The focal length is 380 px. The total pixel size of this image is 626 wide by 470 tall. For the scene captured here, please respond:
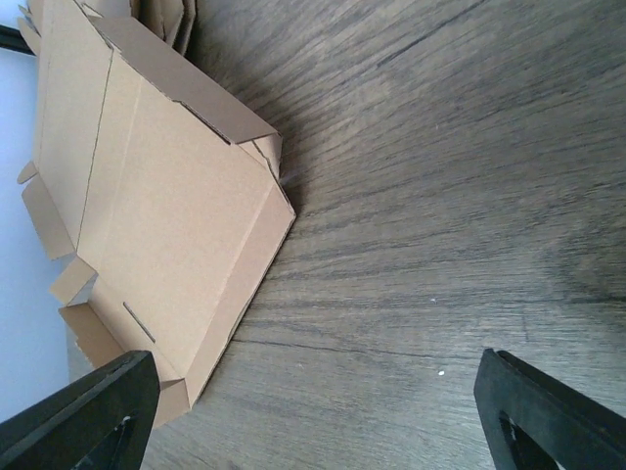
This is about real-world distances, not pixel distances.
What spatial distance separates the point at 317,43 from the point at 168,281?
0.195 m

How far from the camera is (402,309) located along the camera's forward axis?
0.159m

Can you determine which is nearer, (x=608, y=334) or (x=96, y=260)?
(x=608, y=334)

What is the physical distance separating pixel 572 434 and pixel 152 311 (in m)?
0.302

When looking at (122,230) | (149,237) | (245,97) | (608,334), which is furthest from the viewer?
(122,230)

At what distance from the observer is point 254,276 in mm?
226

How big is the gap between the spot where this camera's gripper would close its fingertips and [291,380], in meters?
0.127

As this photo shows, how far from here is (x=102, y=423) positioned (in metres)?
0.073

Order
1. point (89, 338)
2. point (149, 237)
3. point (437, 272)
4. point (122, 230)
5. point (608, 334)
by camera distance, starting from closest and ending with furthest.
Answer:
point (608, 334) → point (437, 272) → point (149, 237) → point (122, 230) → point (89, 338)

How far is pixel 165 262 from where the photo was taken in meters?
0.283

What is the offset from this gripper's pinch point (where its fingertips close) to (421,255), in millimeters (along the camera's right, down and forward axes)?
(42, -26, 57)

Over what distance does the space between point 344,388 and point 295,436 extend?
0.053 meters

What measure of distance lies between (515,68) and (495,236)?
0.183 feet

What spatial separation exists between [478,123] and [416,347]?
0.089 metres

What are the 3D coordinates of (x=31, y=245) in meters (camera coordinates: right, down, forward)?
(-0.504, 0.019, 0.681)

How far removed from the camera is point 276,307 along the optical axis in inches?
8.69

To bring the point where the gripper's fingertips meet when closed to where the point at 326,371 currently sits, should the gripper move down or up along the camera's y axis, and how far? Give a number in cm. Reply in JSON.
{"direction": "down", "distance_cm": 3.5}

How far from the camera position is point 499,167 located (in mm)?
129

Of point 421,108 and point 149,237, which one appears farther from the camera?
point 149,237

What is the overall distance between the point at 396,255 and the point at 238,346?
0.463ft

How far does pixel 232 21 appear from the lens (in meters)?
0.246

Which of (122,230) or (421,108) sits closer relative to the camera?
(421,108)

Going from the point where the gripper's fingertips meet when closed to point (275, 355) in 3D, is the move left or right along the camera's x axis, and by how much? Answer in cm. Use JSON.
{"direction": "left", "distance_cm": 2.2}

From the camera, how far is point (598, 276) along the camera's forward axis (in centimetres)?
11.0

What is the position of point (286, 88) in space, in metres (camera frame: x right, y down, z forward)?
(-0.014, -0.080, 0.209)

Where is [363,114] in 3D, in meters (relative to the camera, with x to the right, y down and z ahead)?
(0.023, -0.054, 0.170)

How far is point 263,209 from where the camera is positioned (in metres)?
0.216
